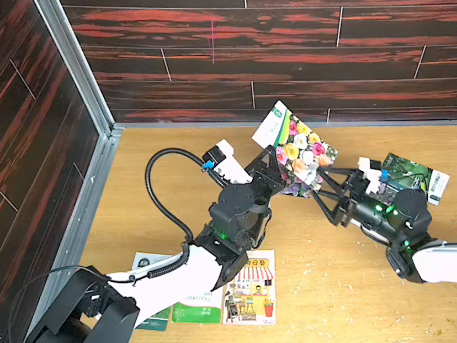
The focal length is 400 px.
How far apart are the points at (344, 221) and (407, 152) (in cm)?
45.2
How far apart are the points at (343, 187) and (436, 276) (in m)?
0.216
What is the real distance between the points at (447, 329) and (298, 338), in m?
0.316
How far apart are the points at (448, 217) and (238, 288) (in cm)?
54.7
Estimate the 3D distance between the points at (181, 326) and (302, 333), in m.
0.259
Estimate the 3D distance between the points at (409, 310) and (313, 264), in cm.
22.9
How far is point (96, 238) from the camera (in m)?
0.993
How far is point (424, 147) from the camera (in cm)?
117.1
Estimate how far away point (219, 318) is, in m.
0.869
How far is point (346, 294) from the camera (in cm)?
90.0
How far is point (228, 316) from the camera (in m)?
0.867
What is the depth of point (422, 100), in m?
1.184
